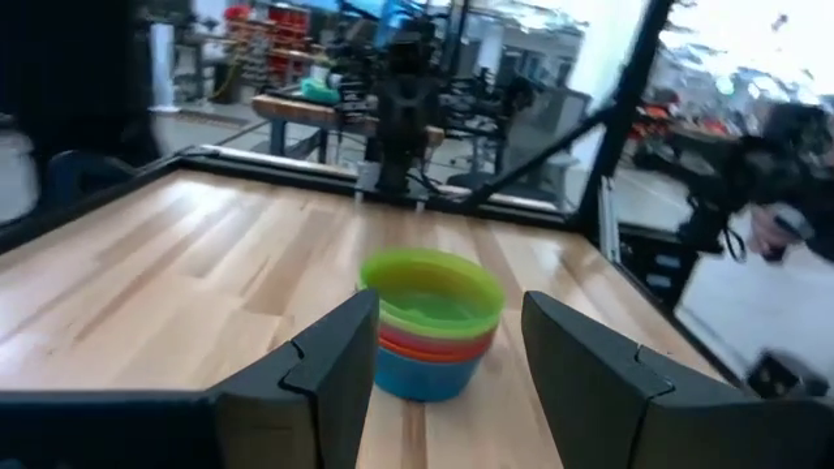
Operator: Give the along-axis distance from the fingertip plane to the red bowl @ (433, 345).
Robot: about 15.2 centimeters
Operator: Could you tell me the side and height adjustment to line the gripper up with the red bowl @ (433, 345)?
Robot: left 0.1 centimeters and down 11.4 centimeters
